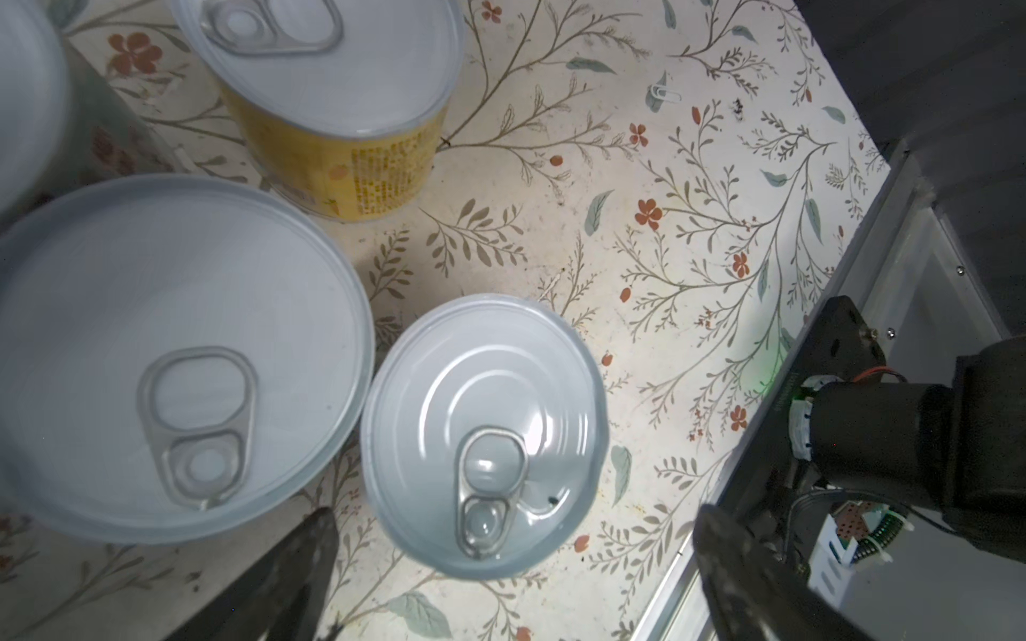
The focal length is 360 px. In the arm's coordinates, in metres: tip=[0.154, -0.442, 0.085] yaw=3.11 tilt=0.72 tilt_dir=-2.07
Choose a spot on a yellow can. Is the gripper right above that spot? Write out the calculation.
Yellow can: pixel (336, 76)
Spot straight below the gripper: (498, 516)
Error right in the picture ≈ -0.049 m
Error up in the picture ≈ 0.114 m
Picture right, in the arm's axes = (cos(yaw), sin(yaw)) = (cos(3.11), sin(3.11)) = (-1.000, 0.032)
Picture up, in the arm's axes = (-sin(yaw), cos(yaw)) = (-0.032, -1.000)
Move = error right * picture right + error up * picture up = -0.049 * (-1.000, 0.032) + 0.114 * (-0.032, -1.000) = (0.045, -0.116) m
Target = tip + move = (0.154, -0.442) + (0.045, -0.116) = (0.199, -0.558) m
Length of the move = sqrt(0.045^2 + (-0.116)^2) = 0.124 m
Lined up (within 0.02 m)? 0.124 >= 0.02, so no
